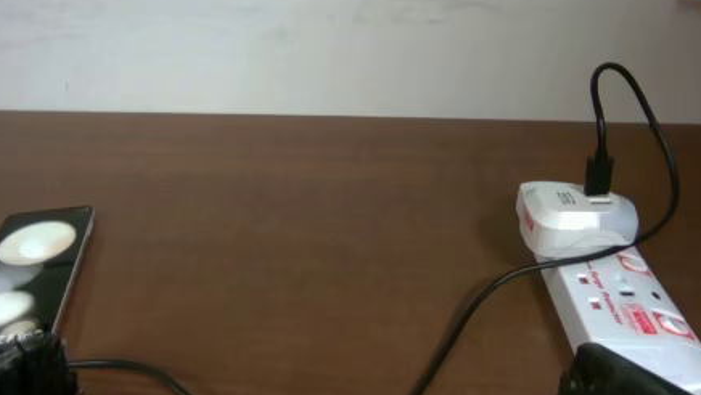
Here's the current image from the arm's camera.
(1) Quick one: depth of the spot at pixel (606, 259)?
Solution: Around 35.8cm.
(2) Please compare the spot at pixel (66, 304) and the spot at pixel (377, 179) and say which is nearer to the camera.
Solution: That would be the spot at pixel (66, 304).
(3) Tell me if the spot at pixel (156, 81) is farther away than the spot at pixel (610, 379). Write 1 for yes and 0 for no.
Solution: 1
(4) Could you estimate how far the spot at pixel (76, 20) is from the camera?
Solution: 56.9cm from the camera.
